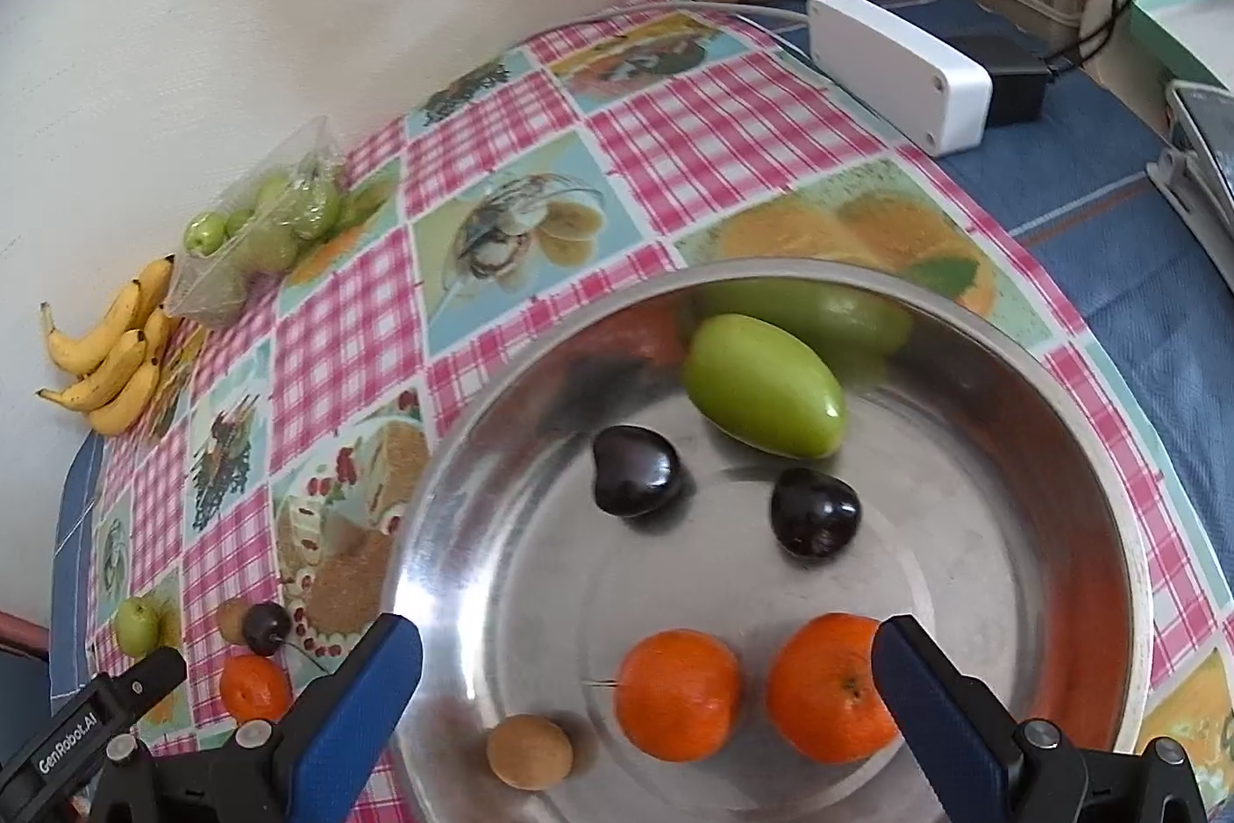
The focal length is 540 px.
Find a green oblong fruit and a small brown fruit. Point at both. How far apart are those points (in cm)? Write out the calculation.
Green oblong fruit: at (765, 383), depth ≈ 14.8 cm
Small brown fruit: at (530, 752), depth ≈ 14.4 cm
Difference across the image ≈ 13.0 cm
Depth difference = 14.8 − 14.4 = 0.4 cm
Straight-line distance = √(difference across the image² + depth difference²) = √(13.0² + 0.4²) = 13.0 cm
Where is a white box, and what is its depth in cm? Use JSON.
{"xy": [901, 70], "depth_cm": 17.5}
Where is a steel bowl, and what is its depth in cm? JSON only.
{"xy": [1085, 531], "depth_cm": 11.2}
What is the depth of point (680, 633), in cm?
13.7
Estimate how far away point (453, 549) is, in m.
0.17
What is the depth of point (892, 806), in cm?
12.3
